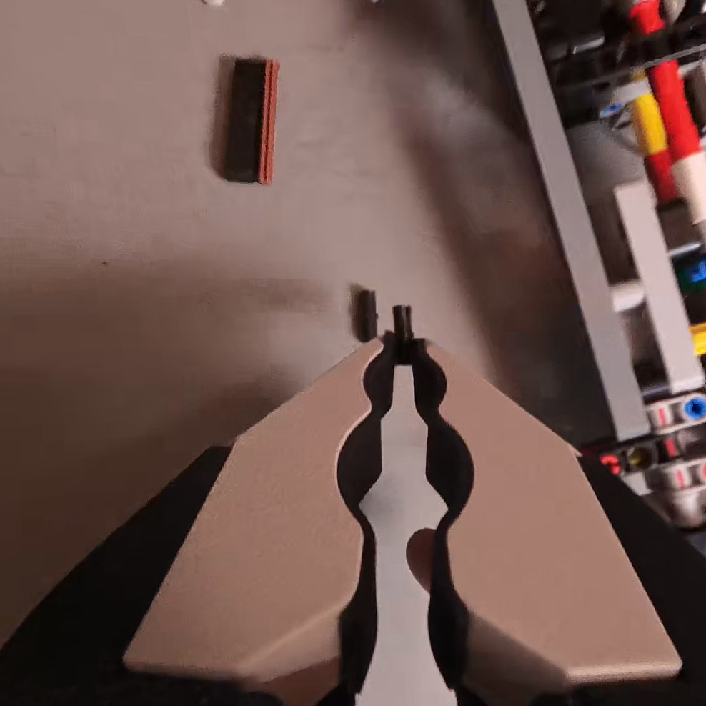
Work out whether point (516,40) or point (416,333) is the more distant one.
point (416,333)
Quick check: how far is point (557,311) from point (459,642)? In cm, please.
13.3 cm
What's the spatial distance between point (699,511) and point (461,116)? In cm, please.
14.0 cm
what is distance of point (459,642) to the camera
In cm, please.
6.9 cm
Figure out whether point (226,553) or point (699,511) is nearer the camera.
point (226,553)
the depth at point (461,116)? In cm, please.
19.3 cm
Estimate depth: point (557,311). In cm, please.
18.0 cm
